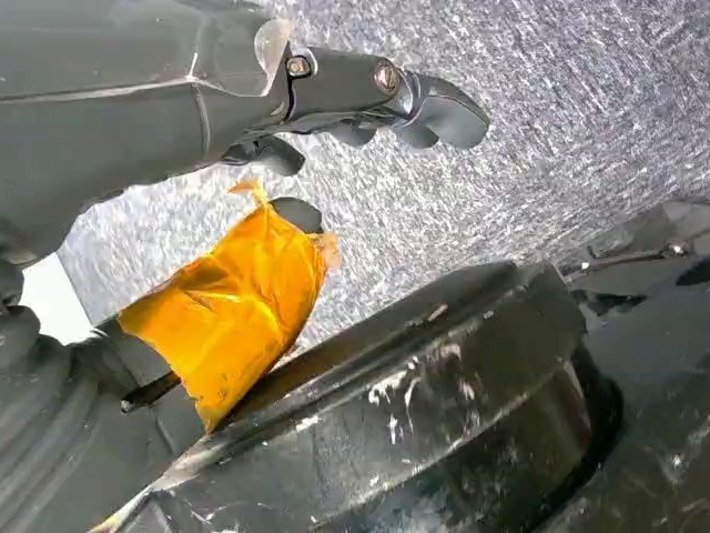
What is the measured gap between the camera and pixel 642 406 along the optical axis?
0.118 meters

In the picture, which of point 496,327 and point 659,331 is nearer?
point 496,327

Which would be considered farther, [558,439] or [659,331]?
[659,331]

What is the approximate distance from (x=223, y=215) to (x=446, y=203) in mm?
641

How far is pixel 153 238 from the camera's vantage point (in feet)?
4.813

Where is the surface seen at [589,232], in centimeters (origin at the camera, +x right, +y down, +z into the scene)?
(40.6, -5.9, 80.9)

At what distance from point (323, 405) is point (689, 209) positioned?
2.686 feet

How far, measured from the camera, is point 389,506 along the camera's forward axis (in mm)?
93

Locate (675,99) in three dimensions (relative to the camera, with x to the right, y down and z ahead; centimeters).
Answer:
(49.0, -25.6, 70.8)

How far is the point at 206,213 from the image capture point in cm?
132.5

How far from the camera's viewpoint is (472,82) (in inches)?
34.31

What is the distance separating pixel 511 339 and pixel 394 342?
0.026 meters

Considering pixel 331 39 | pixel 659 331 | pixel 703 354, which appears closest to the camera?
pixel 703 354

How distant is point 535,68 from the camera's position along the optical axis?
808mm

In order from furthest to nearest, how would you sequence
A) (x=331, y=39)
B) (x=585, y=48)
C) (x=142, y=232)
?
(x=142, y=232), (x=331, y=39), (x=585, y=48)

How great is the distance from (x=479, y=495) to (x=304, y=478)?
35 millimetres

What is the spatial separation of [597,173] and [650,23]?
0.233m

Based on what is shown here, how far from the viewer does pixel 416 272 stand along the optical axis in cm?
100.2

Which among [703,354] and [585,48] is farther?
[585,48]

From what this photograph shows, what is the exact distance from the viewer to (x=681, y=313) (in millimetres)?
191

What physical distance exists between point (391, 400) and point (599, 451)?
0.179 ft

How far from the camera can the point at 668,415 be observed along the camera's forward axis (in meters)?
0.112

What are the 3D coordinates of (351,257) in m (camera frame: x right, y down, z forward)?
(-0.008, -0.021, 1.086)
